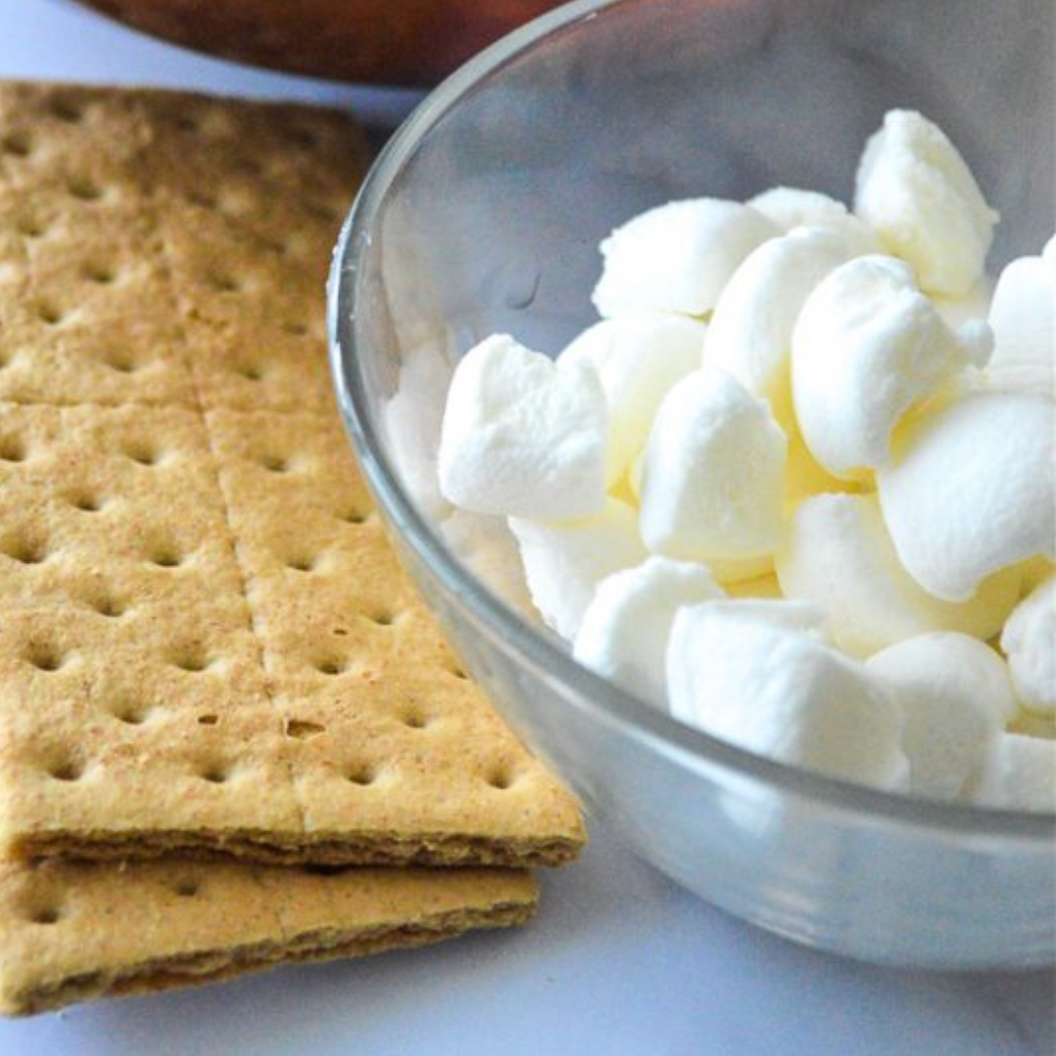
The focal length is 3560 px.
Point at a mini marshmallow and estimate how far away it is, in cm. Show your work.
Pixel: (782, 693)
Edge pixels: (671, 631), (904, 758)
Size in the image = √((904 - 671)² + (758 - 631)²) = 265 px
Real size ≈ 2.4 cm
Distance = focal length · real size / size in the image = 3560 · 2.4 / 265 = 32.2 cm
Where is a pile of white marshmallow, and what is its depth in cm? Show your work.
Pixel: (801, 473)
Edge pixels: (631, 224), (1019, 803)
Size in the image = √((1019 - 631)² + (803 - 224)²) = 697 px
Real size ≈ 6.8 cm
Distance = focal length · real size / size in the image = 3560 · 6.8 / 697 = 34.7 cm
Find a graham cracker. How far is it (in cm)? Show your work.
Pixel: (180, 495)
Edge pixels: (18, 82), (325, 863)
Size in the image = √((325 - 18)² + (863 - 82)²) = 839 px
Real size ≈ 9.2 cm
Distance = focal length · real size / size in the image = 3560 · 9.2 / 839 = 39.0 cm
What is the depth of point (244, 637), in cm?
37.6
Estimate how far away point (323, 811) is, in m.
0.354
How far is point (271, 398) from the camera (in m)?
0.408
